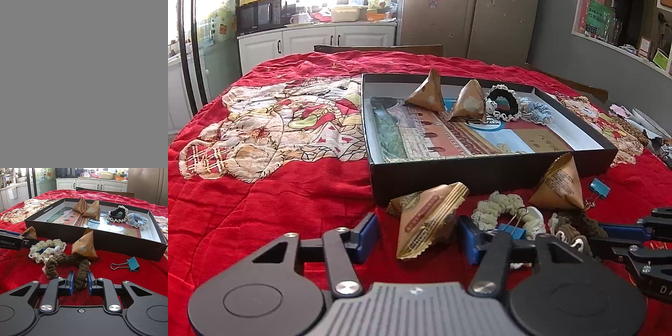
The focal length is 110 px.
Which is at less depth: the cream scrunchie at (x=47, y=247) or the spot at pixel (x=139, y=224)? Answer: The cream scrunchie at (x=47, y=247)
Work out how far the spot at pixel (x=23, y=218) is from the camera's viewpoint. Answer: 36.2 cm
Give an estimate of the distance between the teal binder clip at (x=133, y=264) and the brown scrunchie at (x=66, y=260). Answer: 11.2 cm
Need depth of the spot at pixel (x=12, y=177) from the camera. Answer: 262.0 cm
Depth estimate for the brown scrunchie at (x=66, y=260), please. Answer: 17.8 cm
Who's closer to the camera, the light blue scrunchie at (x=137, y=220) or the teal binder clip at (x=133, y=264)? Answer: The teal binder clip
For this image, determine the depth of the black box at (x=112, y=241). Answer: 20.7 cm
